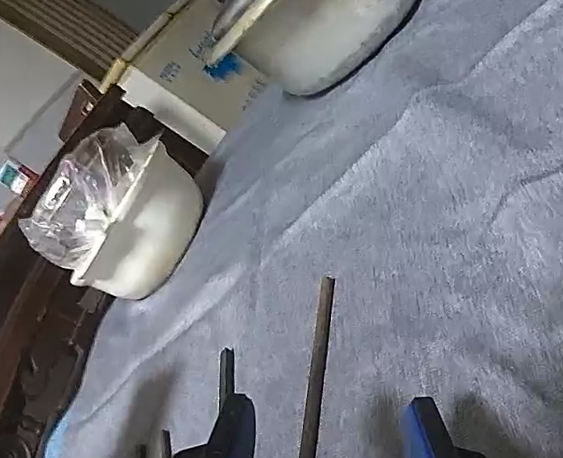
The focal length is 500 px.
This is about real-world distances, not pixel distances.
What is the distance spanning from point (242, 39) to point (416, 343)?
29.0cm

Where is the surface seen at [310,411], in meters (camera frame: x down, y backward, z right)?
(0.073, -0.190, 0.011)

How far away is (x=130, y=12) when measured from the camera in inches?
108.79

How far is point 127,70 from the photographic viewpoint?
1.634 metres

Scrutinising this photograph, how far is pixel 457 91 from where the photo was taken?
0.774 feet

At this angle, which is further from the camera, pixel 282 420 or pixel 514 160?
pixel 282 420

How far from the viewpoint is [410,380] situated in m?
0.156

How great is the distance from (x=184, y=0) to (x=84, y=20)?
870 millimetres

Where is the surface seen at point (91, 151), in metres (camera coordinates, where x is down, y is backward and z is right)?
(-0.080, -0.470, -0.191)

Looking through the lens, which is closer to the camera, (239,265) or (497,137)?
(497,137)

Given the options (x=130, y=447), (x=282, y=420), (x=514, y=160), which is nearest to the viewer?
(x=514, y=160)

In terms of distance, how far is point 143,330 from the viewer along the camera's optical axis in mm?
467

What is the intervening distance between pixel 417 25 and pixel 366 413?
286 millimetres

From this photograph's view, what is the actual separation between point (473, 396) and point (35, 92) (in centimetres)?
249.2

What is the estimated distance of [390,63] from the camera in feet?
1.090

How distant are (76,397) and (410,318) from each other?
53.9 centimetres

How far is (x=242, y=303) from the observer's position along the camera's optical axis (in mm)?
303

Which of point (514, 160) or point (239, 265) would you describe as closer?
point (514, 160)

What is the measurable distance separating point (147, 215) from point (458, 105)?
327 millimetres

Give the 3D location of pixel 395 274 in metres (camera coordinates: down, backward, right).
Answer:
(0.018, -0.196, 0.046)

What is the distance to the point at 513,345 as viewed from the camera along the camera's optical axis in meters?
0.129

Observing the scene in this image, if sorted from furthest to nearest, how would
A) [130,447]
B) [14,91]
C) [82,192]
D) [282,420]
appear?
[14,91]
[82,192]
[130,447]
[282,420]

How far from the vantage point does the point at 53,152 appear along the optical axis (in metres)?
2.050
